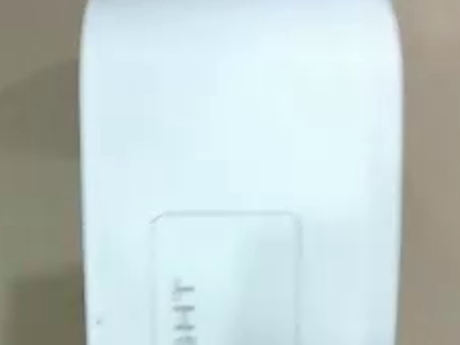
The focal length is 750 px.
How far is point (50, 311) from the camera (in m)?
0.180
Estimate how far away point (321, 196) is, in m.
0.105
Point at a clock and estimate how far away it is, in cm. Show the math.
Location: (241, 206)
Edges: (87, 337), (395, 337)
Size in pixels = 395 - 87 = 308 px
Real size ~ 4.6 cm
Distance = focal length * real size / size in pixels = 750 * 4.6 / 308 = 11.2 cm
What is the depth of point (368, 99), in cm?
10.3
